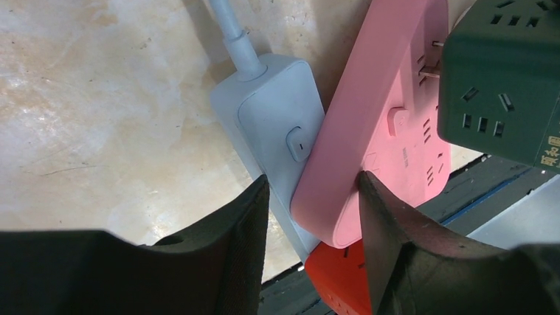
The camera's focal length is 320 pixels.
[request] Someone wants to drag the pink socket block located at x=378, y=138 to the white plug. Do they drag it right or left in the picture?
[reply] left
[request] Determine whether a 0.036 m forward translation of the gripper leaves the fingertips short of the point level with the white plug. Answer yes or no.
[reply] no
